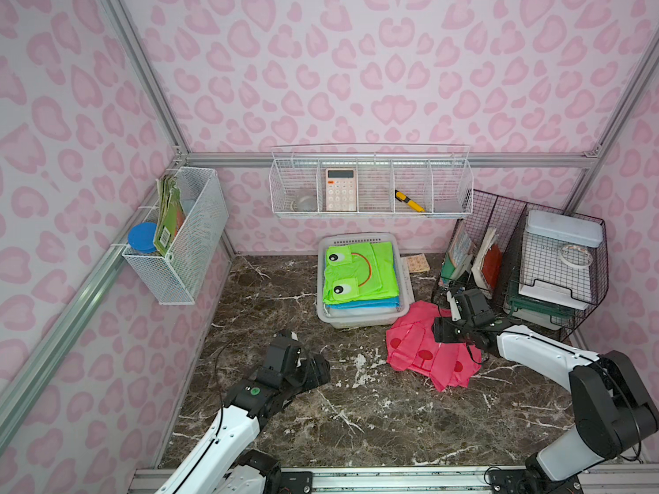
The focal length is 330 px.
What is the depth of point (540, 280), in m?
0.881
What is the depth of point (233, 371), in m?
0.943
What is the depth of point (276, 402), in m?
0.580
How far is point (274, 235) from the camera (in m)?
1.219
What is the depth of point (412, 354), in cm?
94.7
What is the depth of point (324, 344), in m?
0.994
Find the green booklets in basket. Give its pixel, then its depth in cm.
(172, 212), 74.3 cm
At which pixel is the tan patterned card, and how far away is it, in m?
(416, 263), 1.191 m
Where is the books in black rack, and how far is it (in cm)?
(487, 269), 107.6 cm
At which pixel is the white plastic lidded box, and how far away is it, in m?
(551, 265), 0.907 m
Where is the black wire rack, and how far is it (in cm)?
(551, 264), 91.4 cm
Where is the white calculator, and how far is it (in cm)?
(340, 193), 95.9 cm
